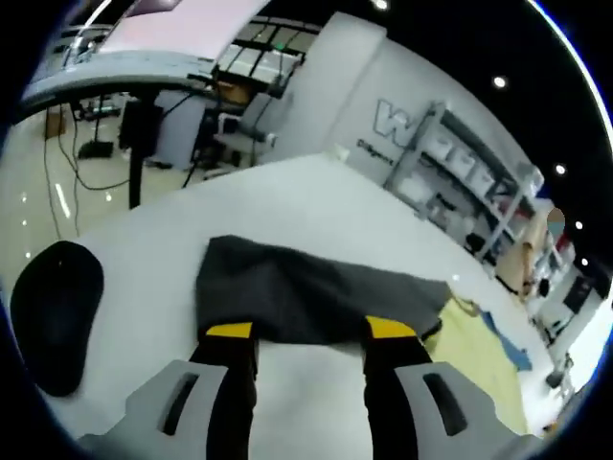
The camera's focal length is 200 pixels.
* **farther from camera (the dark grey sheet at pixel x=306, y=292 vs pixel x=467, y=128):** pixel x=467, y=128
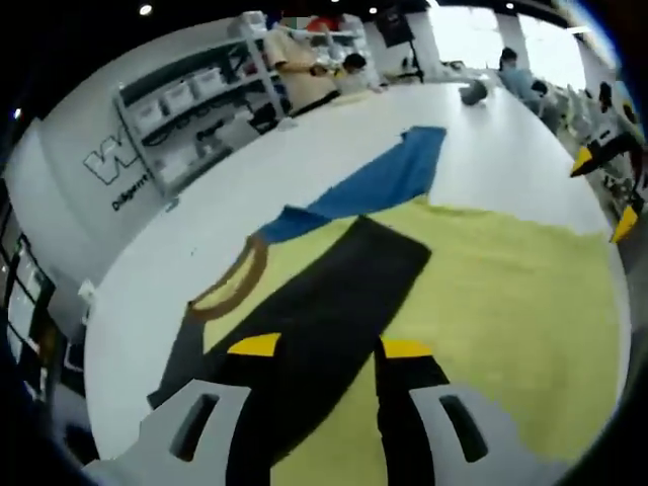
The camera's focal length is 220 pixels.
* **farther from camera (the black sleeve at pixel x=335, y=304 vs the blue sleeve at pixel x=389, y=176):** the blue sleeve
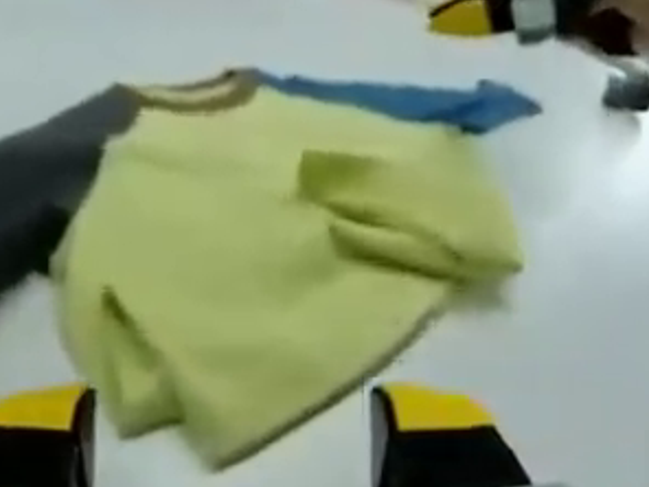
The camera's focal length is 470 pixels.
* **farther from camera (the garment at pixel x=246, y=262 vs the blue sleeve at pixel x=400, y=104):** the blue sleeve
